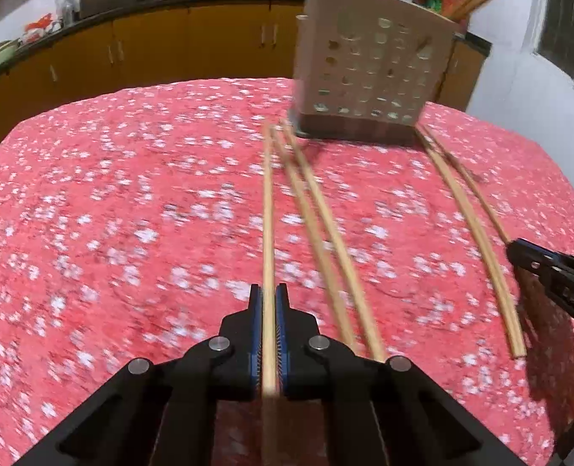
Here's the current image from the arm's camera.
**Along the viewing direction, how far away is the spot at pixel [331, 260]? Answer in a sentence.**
The spot at pixel [331, 260] sits about 14.8 cm away.

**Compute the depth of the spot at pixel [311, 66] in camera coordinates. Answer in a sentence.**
I'd estimate 17.3 cm.

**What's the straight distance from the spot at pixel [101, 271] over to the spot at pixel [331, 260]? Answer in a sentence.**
It comes to 13.5 cm.

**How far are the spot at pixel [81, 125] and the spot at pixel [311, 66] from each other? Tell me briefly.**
About 26.4 cm.

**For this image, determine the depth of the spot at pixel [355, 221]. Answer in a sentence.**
I'd estimate 16.9 cm.

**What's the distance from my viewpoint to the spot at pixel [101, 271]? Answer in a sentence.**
It's about 12.4 cm away.

